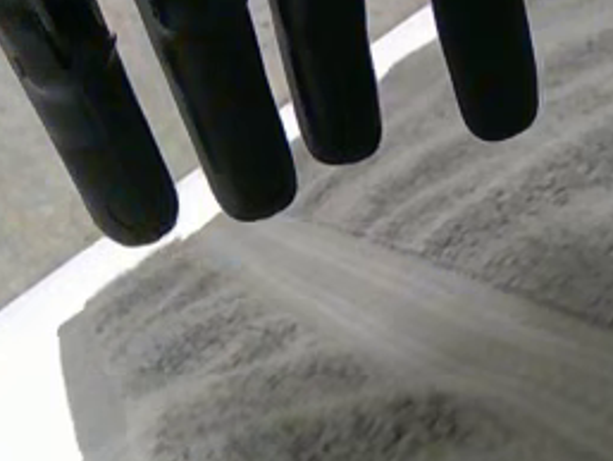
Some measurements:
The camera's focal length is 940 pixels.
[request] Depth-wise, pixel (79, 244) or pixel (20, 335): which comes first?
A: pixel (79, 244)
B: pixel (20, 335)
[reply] B: pixel (20, 335)
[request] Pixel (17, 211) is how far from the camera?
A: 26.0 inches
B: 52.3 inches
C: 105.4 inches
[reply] A: 26.0 inches
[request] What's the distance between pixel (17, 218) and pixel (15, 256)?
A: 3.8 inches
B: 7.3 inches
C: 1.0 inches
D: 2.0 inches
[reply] C: 1.0 inches
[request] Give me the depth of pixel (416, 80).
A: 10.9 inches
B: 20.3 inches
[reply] B: 20.3 inches
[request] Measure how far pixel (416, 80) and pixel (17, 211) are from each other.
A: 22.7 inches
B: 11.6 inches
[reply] B: 11.6 inches
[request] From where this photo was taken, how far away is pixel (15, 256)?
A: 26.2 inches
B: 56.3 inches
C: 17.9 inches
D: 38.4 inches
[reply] A: 26.2 inches
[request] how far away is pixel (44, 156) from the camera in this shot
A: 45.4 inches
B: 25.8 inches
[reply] B: 25.8 inches
